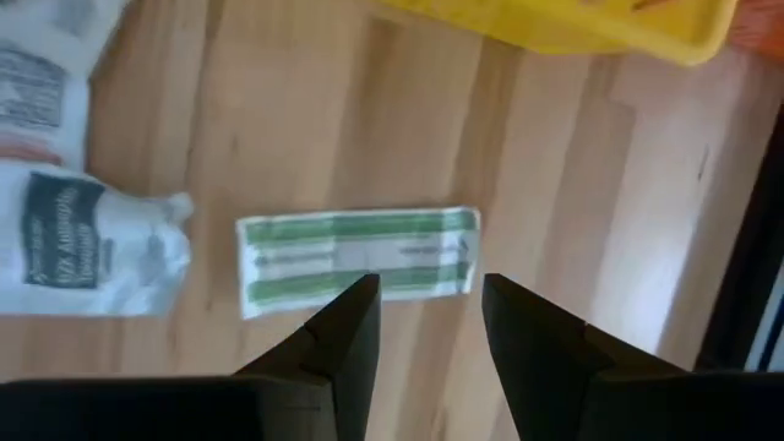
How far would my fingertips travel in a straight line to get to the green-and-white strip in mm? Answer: 45 millimetres
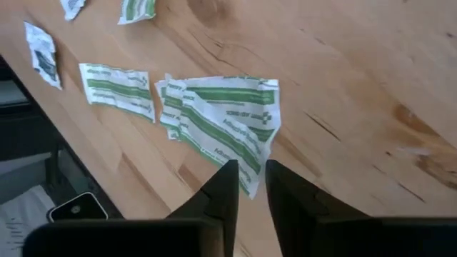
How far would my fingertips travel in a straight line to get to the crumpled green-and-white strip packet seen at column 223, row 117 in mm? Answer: 38 millimetres
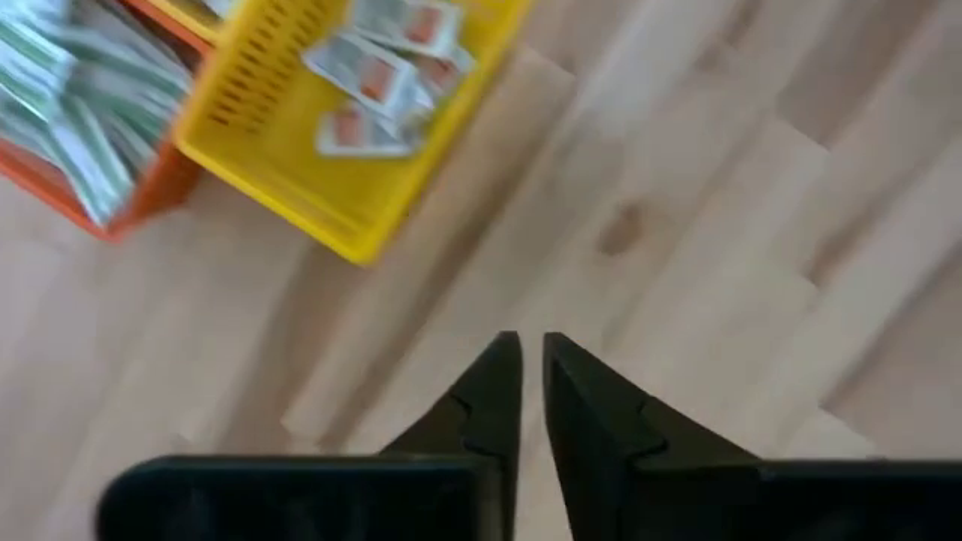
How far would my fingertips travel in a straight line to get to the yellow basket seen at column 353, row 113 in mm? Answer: 223 millimetres
